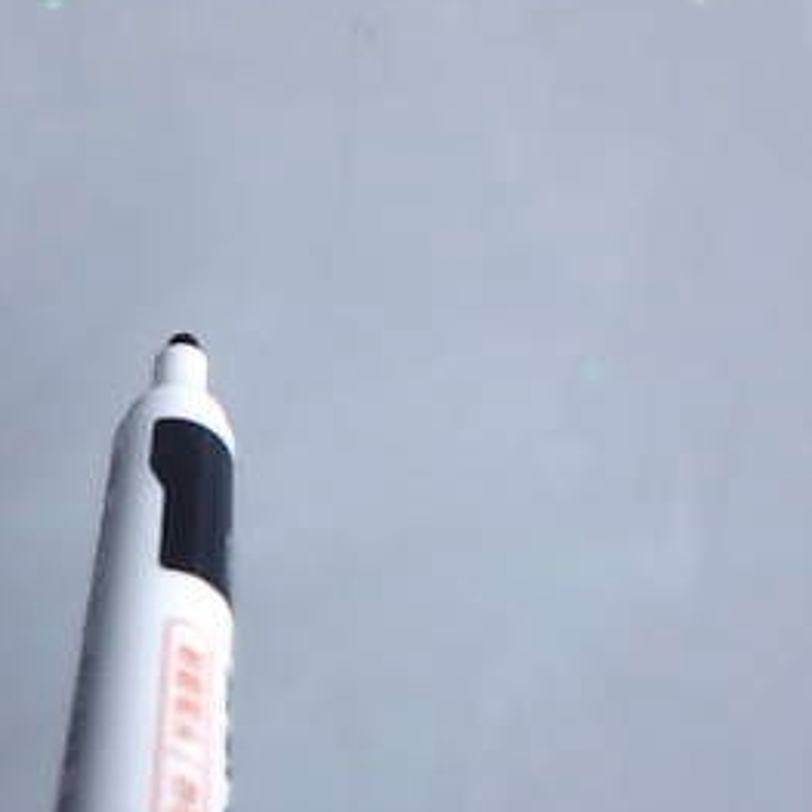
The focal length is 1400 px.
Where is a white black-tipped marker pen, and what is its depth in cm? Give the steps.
Pixel: (143, 798)
Opposite edges: (69, 735), (223, 752)
Apparent size = sqrt((223 - 69)**2 + (752 - 735)**2) = 155 px
True size ~ 1.3 cm
Distance from the camera = focal length * true size / apparent size = 1400 * 1.3 / 155 = 11.7 cm
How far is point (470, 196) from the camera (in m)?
0.312
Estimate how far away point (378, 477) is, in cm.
34.4
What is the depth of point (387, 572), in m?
0.354
